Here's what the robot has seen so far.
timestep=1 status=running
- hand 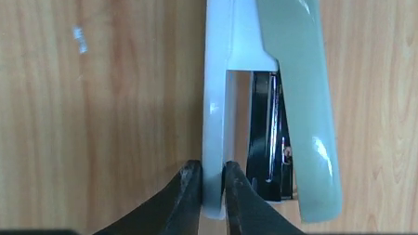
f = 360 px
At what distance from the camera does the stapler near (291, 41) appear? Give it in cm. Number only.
13.1

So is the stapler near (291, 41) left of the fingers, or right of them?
right

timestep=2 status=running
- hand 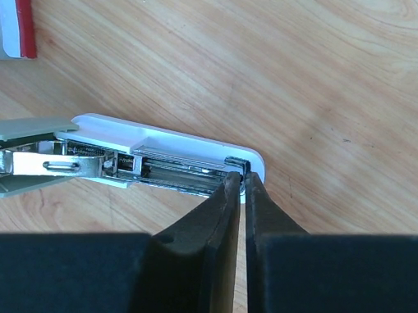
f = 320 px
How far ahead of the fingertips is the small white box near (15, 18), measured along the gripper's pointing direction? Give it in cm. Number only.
6.8

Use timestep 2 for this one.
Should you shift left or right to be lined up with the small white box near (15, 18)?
left

